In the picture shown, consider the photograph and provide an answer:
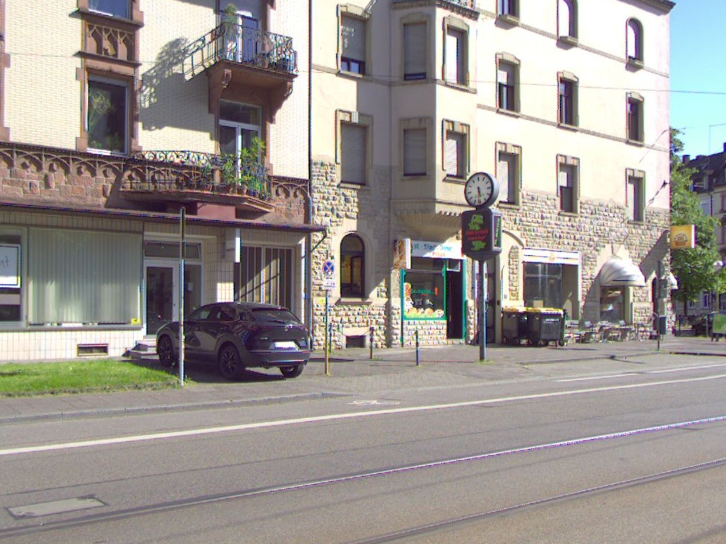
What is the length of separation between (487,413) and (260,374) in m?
5.40

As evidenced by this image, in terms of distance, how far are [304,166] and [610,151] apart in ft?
55.3

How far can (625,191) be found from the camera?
111 feet

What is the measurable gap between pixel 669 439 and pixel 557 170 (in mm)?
23766

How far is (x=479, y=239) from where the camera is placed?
66.3ft

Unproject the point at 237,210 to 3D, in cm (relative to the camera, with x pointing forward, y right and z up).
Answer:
(2015, -365, 171)

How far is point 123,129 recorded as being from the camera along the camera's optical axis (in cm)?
1813

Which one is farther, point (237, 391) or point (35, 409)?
point (237, 391)

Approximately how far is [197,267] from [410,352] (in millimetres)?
6444

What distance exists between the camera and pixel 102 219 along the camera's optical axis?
1744 cm

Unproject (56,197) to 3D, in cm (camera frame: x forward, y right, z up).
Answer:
(1578, -720, 170)

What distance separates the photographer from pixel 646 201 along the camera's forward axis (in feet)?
114

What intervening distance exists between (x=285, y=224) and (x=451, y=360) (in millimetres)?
6424

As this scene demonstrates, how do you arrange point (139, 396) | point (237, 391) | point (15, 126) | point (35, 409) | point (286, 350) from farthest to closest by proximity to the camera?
point (15, 126) → point (286, 350) → point (237, 391) → point (139, 396) → point (35, 409)

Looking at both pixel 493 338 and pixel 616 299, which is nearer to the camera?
pixel 493 338

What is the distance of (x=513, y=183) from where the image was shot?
93.6ft

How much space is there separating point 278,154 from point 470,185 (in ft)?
18.5

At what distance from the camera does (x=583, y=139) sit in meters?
31.6

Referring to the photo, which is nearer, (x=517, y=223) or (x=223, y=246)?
(x=223, y=246)

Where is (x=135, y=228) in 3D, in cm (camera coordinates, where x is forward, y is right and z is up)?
(1822, -608, 112)

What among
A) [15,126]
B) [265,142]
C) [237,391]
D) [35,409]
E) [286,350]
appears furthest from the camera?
[265,142]

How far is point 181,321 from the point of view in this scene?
1289 centimetres

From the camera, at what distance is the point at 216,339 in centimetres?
1422
